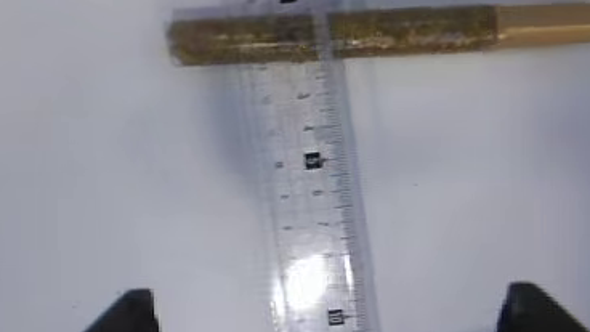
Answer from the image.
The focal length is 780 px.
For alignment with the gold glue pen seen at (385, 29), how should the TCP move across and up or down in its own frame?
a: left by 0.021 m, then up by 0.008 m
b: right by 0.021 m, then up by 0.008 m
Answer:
b
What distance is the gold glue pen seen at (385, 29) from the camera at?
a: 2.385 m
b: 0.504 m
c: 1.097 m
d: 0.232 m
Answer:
d
